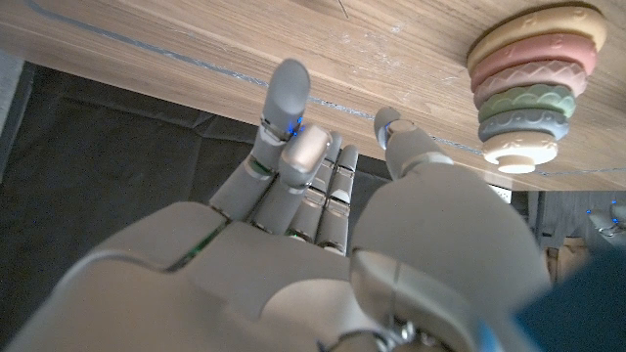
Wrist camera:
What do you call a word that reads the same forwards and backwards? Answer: A palindrome
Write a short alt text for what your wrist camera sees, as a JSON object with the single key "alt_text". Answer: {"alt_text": "A grey robotic hand reaching toward a wooden table with a stack of pastel-coloured rings on it"}
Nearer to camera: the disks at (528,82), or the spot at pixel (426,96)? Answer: The disks at (528,82).
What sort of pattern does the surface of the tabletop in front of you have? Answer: The tabletop has a light brown wood-grain pattern.
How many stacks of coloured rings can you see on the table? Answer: There is one stack of coloured rings on the table.
